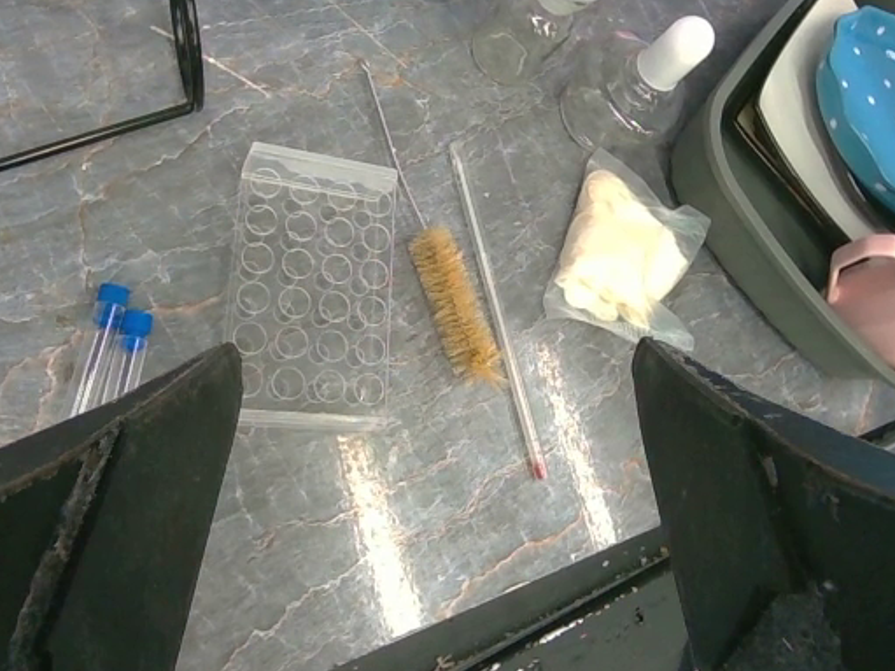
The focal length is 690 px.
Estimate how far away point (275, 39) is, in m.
0.388
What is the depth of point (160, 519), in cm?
10.6
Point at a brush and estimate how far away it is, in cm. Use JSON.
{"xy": [472, 349], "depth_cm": 36.7}
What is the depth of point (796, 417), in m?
0.099
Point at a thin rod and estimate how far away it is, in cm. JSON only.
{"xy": [58, 148], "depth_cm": 31.5}
